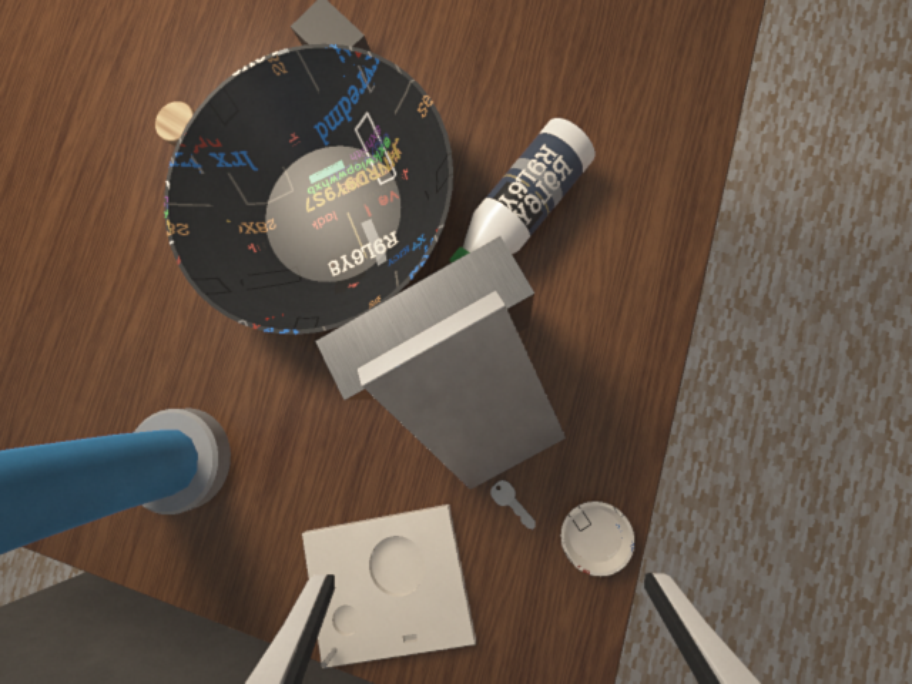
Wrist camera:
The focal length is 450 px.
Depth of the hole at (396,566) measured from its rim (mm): 6 millimetres
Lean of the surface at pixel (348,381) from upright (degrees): 90 deg
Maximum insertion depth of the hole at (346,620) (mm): 4 millimetres
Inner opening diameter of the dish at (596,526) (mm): 49 millimetres
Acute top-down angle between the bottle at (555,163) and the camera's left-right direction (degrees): 50 deg
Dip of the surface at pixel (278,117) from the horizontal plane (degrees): 47 deg
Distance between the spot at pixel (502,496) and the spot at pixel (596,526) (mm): 76 millimetres
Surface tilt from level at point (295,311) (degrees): 48 deg
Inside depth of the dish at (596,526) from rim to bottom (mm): 9 millimetres
